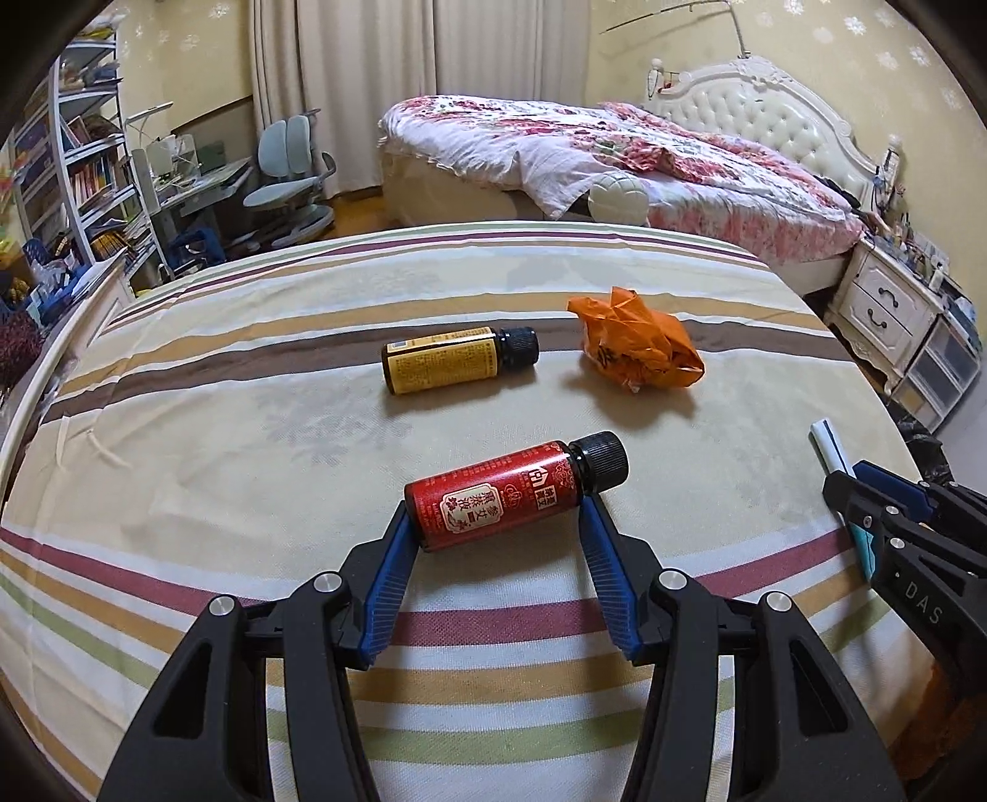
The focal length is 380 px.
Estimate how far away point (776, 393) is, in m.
0.177
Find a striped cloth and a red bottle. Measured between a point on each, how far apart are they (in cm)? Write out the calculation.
Striped cloth: pixel (227, 438), depth ≈ 15.6 cm
Red bottle: pixel (464, 505), depth ≈ 10.6 cm
Difference across the image ≈ 12.8 cm
Depth difference = 15.6 − 10.6 = 5.0 cm
Straight-line distance = √(difference across the image² + depth difference²) = √(12.8² + 5.0²) = 13.7 cm
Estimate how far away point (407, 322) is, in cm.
21.1
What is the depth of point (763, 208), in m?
0.649
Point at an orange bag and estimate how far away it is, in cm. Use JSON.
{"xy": [639, 346], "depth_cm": 14.8}
